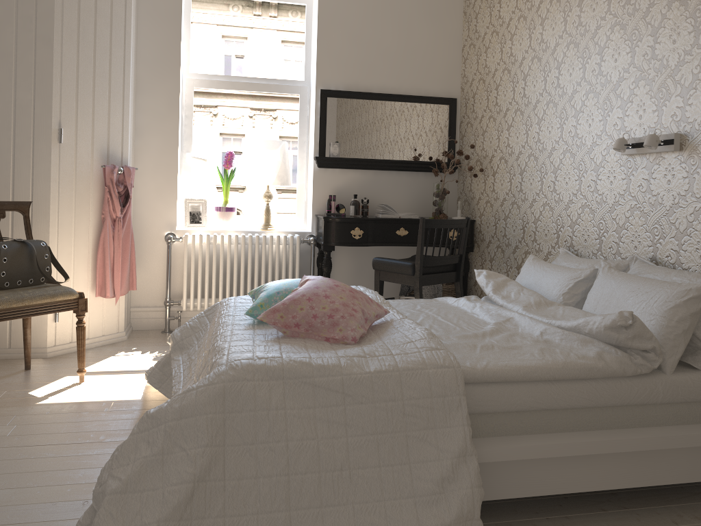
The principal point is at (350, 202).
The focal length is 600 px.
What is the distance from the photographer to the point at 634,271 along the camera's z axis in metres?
2.44

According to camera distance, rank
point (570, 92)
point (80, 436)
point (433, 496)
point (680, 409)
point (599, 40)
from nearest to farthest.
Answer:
point (433, 496)
point (680, 409)
point (80, 436)
point (599, 40)
point (570, 92)

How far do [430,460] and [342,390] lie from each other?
11.6 inches

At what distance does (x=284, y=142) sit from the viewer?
436 cm

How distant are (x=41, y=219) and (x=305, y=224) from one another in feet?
6.17

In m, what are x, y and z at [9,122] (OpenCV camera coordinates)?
(-1.90, -0.44, 3.37)

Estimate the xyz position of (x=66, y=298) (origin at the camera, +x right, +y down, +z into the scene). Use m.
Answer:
(-1.39, 0.47, 2.96)

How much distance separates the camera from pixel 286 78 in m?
4.63

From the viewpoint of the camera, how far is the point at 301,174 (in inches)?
182

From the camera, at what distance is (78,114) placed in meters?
3.56

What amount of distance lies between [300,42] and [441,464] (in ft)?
12.0

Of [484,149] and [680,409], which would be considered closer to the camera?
[680,409]

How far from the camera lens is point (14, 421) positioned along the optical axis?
8.21 feet

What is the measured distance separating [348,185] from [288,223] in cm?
56

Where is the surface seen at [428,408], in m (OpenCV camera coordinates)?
(0.21, 0.57, 1.67)

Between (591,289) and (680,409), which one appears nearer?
(680,409)

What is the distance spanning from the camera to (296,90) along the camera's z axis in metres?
4.61

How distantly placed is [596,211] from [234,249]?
234cm

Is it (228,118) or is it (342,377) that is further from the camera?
(228,118)

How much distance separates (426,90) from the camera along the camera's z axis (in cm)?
458

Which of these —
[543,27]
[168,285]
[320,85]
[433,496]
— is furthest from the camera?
[320,85]

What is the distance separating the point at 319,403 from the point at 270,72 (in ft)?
11.1

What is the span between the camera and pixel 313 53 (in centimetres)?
455
